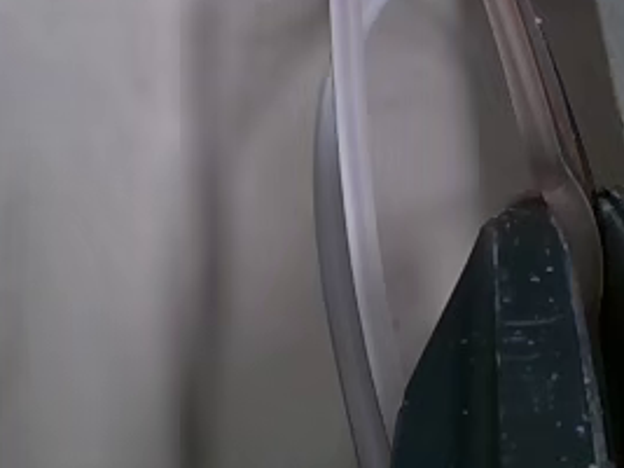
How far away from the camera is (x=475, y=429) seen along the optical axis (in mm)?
66

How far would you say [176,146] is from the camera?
0.145 meters

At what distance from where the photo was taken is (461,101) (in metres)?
0.145

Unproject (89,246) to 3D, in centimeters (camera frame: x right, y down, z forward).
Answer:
(-2.9, 0.1, 13.1)

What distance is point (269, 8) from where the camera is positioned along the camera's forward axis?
0.156 meters

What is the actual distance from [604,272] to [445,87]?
6.8 centimetres

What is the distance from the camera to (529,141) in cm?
9.6

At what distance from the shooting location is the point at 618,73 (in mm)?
117

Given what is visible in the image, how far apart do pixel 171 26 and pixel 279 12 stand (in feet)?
0.057

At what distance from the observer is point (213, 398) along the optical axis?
0.435ft

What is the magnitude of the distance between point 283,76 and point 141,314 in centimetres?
4.3

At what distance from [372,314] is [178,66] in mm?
61

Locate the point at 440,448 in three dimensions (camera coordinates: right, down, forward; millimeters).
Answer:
(9, 15, 66)

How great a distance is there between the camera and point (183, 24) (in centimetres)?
15.4

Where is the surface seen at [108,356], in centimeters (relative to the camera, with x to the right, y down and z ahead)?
(-2.5, 1.5, 12.7)

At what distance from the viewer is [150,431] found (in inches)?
5.06
